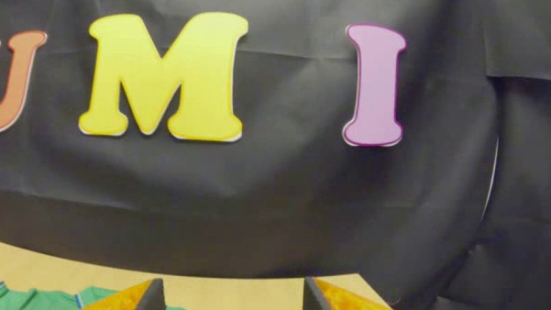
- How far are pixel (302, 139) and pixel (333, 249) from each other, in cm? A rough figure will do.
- Approximately 31 cm
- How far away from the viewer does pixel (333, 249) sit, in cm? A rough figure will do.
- Approximately 66 cm
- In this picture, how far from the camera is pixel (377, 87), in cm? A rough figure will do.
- Approximately 63 cm
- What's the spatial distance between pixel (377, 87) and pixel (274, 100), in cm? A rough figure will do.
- Approximately 24 cm
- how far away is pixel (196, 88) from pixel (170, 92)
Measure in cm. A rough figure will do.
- Approximately 5 cm
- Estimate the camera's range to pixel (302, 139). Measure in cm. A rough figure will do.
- Approximately 60 cm
